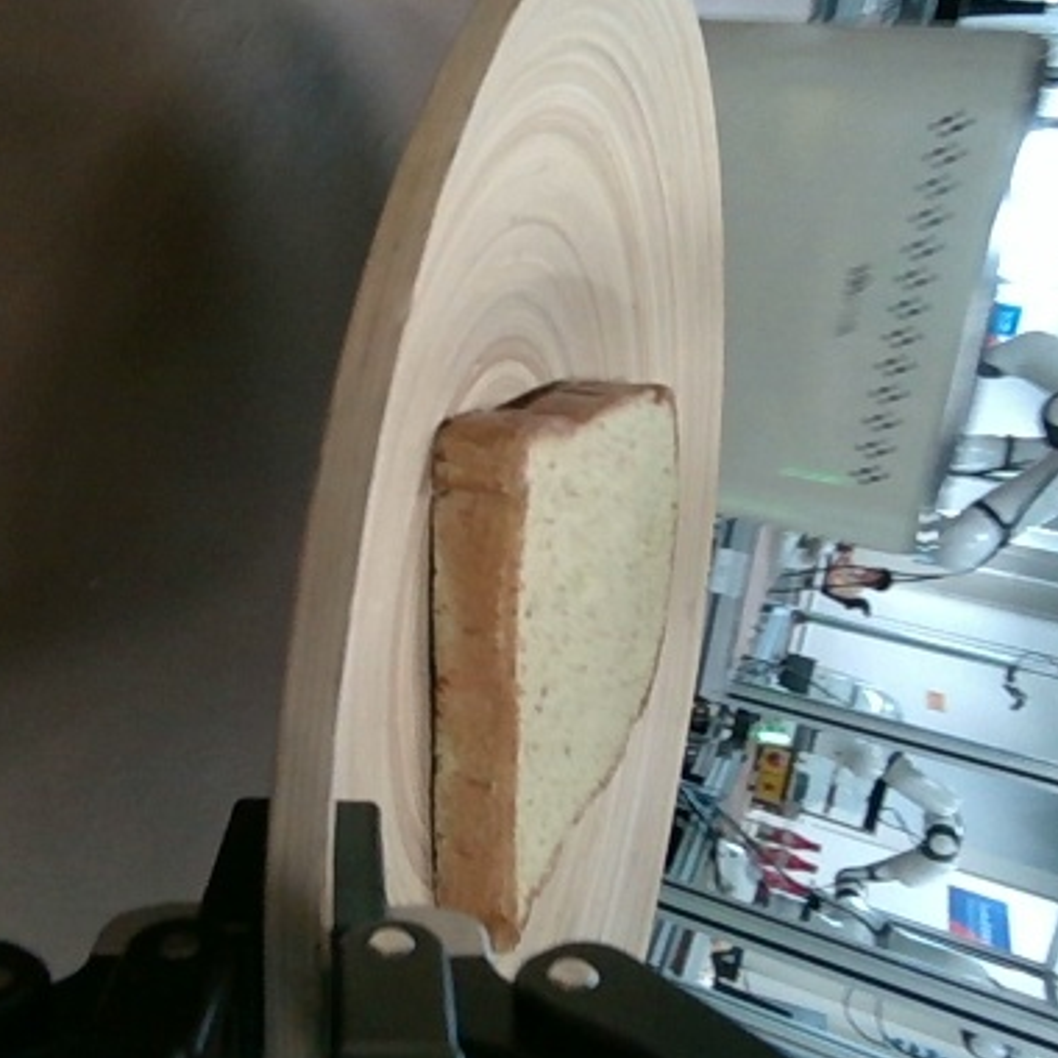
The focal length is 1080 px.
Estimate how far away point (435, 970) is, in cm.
11.5
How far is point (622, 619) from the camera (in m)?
0.26
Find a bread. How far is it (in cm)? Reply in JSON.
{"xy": [552, 485], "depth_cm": 21.1}
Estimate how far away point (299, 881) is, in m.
0.12
